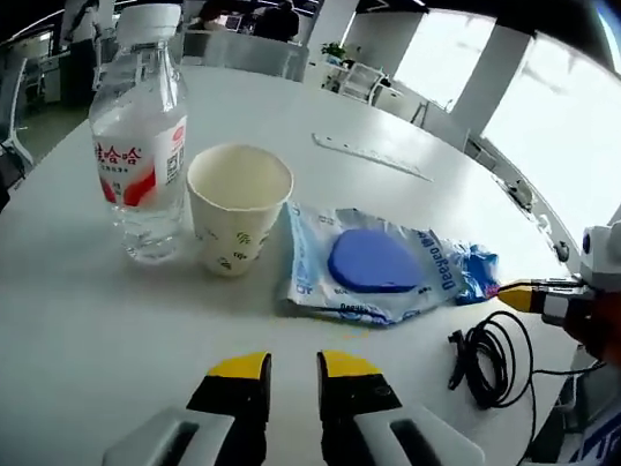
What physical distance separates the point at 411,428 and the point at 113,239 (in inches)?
9.23

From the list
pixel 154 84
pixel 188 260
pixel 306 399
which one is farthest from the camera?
pixel 188 260

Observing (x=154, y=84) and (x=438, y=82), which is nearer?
(x=154, y=84)

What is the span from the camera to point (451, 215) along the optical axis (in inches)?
16.65

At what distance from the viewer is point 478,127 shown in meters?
2.14

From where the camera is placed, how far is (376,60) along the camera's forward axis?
399.2cm

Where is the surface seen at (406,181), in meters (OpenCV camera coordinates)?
(0.186, -0.100, 0.439)

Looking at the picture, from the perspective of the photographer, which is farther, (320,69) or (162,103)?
(320,69)

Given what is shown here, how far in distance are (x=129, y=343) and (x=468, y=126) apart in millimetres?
3257

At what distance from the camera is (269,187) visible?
0.557ft

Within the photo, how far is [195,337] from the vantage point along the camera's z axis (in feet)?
0.46

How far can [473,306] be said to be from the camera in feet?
0.86

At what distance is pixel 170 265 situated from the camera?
16.7cm

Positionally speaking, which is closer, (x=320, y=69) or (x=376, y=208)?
(x=376, y=208)

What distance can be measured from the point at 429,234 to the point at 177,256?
0.29m

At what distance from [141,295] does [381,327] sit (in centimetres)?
19.6

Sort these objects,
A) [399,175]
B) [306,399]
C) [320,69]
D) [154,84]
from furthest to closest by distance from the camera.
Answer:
[320,69] > [399,175] > [306,399] > [154,84]

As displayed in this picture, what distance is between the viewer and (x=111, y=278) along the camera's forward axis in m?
0.14

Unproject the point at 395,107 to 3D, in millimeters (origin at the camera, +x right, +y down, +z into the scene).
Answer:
(1216, -1773, 2986)

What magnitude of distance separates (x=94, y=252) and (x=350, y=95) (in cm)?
331.1

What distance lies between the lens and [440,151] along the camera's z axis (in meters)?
0.83

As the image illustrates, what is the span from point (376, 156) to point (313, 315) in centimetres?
38.7

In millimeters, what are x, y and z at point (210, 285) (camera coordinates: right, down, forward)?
(-75, 39, 170)
